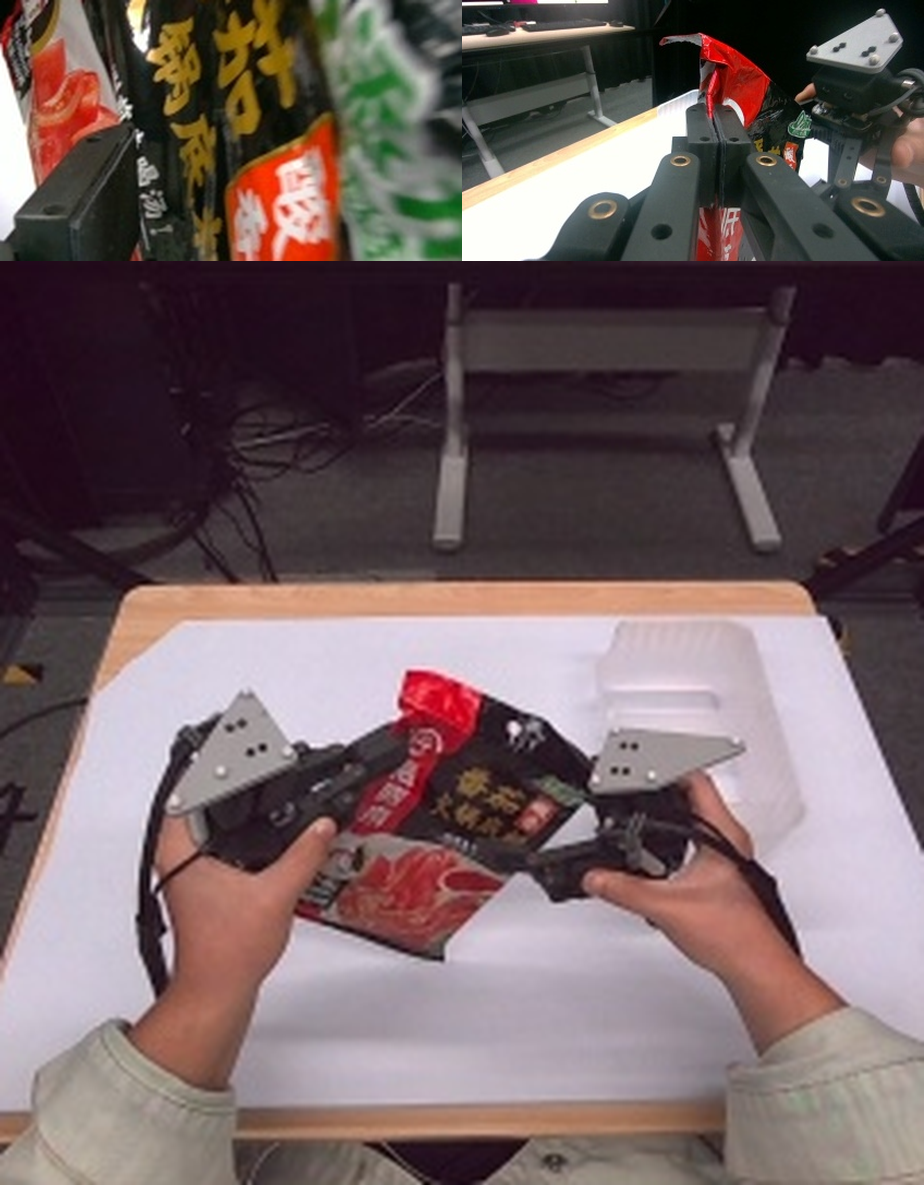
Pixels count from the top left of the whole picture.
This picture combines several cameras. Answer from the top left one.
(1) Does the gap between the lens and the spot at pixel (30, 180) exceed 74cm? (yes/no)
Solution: no
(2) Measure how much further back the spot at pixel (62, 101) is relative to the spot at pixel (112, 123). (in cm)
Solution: 2cm
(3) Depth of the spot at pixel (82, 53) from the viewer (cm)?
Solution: 12cm
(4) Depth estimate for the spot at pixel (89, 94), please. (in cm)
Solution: 12cm
